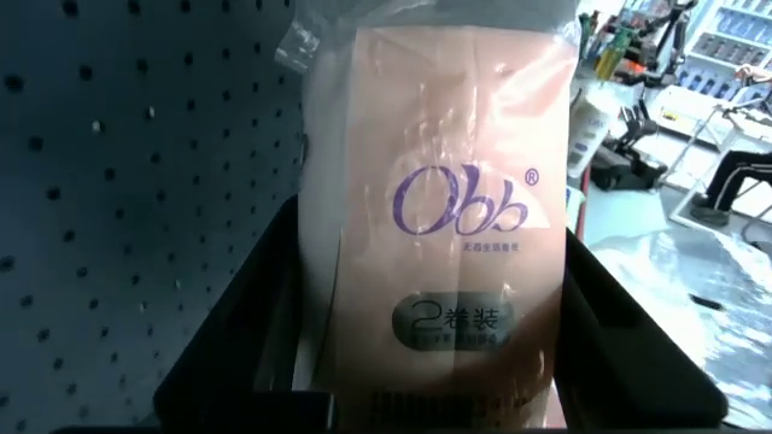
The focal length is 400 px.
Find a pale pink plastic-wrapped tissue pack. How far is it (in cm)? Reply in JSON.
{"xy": [432, 228], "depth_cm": 8.6}
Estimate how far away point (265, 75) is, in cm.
26.6
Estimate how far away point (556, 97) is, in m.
0.089
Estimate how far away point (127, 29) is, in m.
0.184
